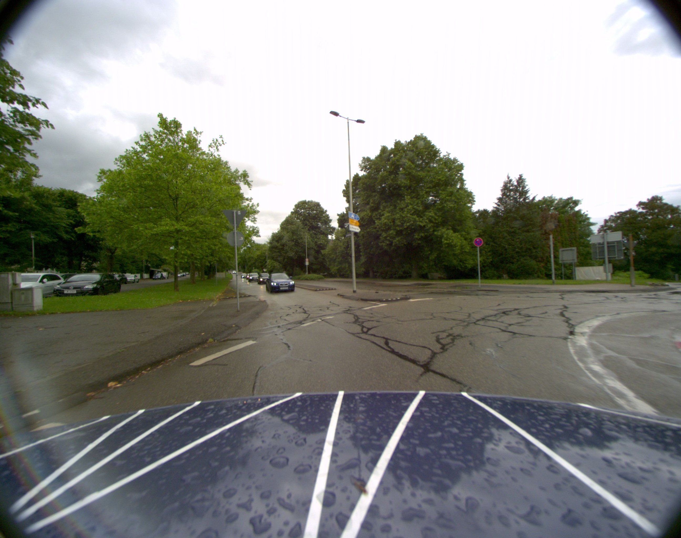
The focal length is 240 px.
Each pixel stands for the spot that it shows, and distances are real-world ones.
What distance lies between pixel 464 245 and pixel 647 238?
5305 centimetres

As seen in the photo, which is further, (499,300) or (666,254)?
(666,254)

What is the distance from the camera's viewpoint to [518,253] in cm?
2813

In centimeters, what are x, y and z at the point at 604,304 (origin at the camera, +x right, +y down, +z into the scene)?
(1032, 128, 940)

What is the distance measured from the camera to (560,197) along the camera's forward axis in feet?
125

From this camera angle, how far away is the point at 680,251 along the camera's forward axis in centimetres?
4885

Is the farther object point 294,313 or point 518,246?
point 518,246

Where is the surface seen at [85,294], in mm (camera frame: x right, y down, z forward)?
(-13856, 1205, 12936)

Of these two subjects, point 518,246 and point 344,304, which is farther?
point 518,246

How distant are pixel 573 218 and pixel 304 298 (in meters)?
39.5

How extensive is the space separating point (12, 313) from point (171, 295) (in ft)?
22.6

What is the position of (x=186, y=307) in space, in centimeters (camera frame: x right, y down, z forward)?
(-789, 180, 1217)

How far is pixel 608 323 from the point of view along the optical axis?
635 cm

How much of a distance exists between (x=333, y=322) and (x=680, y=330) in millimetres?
8292

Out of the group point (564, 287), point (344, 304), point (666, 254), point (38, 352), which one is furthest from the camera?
point (666, 254)

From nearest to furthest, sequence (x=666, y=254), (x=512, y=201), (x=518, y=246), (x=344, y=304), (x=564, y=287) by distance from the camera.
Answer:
(x=344, y=304)
(x=564, y=287)
(x=518, y=246)
(x=512, y=201)
(x=666, y=254)

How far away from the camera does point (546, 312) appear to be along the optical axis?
792 centimetres

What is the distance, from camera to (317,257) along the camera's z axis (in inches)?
2206

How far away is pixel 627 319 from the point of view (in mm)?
6665

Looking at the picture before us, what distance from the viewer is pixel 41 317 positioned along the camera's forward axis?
8620 mm

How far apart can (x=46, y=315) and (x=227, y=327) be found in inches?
315

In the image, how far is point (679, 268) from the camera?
78111 millimetres

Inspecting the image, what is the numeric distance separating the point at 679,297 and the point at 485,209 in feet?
73.9
